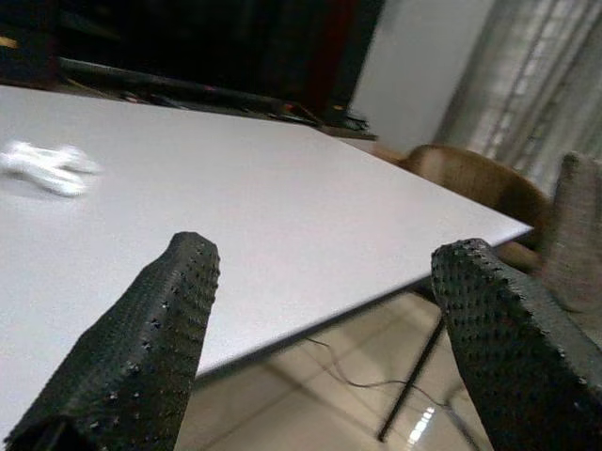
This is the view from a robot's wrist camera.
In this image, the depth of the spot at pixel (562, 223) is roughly 93.7cm.
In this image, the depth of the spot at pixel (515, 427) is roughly 6.7cm.
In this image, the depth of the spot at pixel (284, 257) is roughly 36.7cm.
